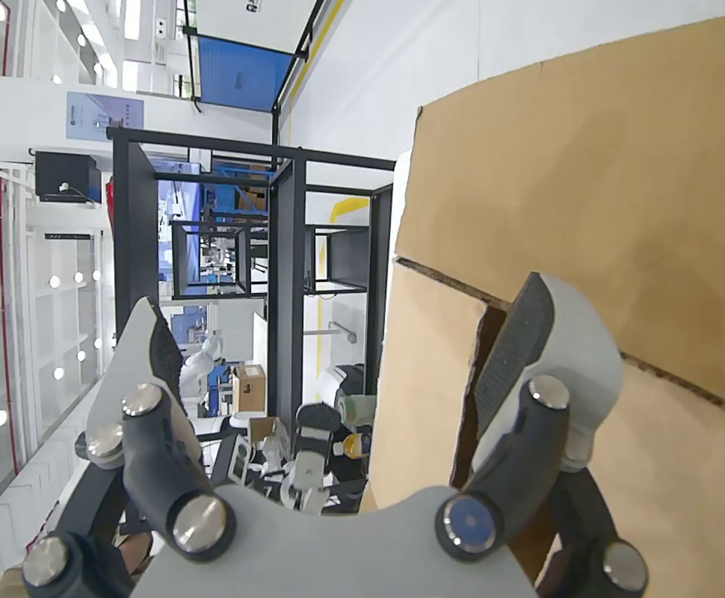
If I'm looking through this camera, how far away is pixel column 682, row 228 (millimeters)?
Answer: 116 millimetres
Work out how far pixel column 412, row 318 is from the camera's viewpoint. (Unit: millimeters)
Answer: 291 millimetres
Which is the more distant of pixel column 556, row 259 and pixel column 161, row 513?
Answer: pixel column 556, row 259
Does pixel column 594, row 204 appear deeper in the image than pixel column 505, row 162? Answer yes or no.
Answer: no
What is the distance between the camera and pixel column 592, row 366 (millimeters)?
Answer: 76 millimetres
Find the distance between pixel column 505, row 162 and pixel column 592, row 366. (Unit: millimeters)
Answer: 140 millimetres
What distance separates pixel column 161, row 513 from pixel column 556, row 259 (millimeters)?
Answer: 167 millimetres
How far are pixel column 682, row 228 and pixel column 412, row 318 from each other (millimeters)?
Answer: 192 millimetres
